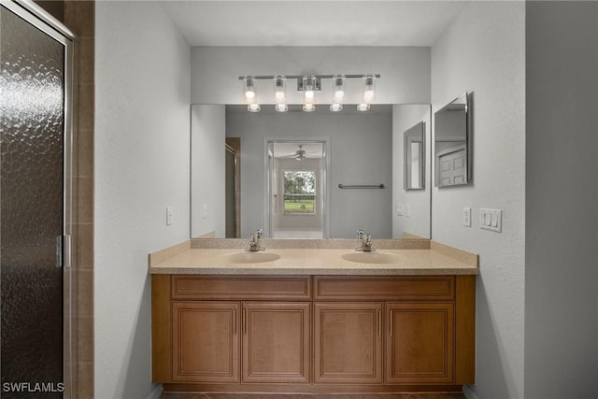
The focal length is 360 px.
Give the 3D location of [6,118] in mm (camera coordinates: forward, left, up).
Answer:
(1204, 979, 272)

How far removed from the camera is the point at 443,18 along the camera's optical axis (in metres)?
2.28

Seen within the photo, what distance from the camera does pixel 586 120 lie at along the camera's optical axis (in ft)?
5.03

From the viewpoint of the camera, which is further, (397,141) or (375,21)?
(397,141)

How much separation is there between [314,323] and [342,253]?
642 mm

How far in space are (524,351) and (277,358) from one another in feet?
4.13

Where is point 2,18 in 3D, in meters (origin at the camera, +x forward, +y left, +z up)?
(1.18, 0.97, 0.59)

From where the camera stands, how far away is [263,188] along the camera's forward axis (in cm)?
279

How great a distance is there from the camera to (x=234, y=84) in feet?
8.93

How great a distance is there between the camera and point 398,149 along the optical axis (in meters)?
2.76

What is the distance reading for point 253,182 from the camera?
2793mm

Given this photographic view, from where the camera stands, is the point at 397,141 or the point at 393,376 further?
the point at 397,141

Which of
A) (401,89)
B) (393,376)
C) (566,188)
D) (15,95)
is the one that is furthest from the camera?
(401,89)

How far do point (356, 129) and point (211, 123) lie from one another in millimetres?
1109

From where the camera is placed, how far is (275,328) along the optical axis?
210 cm

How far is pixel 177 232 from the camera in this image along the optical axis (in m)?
2.46

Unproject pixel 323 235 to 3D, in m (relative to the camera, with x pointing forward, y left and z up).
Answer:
(2.76, -0.19, -0.28)

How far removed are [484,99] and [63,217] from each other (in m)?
2.08

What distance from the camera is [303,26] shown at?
239 cm

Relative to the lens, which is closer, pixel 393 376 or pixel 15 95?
pixel 15 95

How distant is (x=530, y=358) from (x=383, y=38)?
2.13 m

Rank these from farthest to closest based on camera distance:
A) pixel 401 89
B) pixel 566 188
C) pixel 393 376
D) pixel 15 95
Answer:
pixel 401 89
pixel 393 376
pixel 566 188
pixel 15 95

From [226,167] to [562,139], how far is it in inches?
82.1
